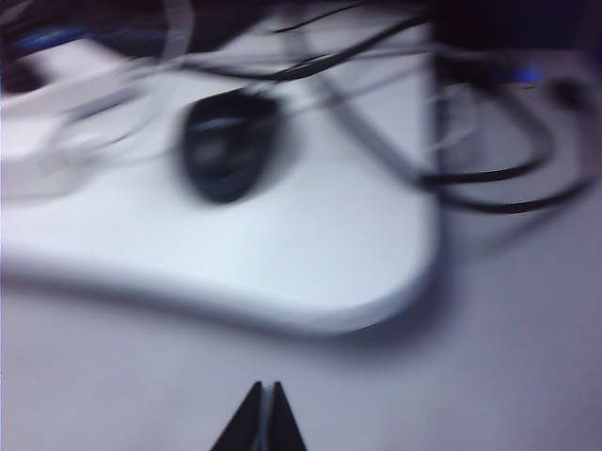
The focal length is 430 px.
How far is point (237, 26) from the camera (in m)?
0.48
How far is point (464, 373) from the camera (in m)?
0.22
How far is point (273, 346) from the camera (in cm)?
23.1
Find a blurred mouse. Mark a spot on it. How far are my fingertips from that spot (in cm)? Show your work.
Where the fingertips would meet: at (266, 390), depth ~ 9.6 cm
Blurred mouse: at (229, 146), depth ~ 23.4 cm
Forward = object depth - fingertip depth = 23.4 - 9.6 = 13.8 cm
Right of the fingertips ~ -3.3 cm
Down from the fingertips ~ -8.0 cm
Straight-line distance = sqrt(forward**2 + right**2 + down**2) = sqrt(13.8**2 + (-3.3)**2 + (-8.0)**2) = 16.3 cm
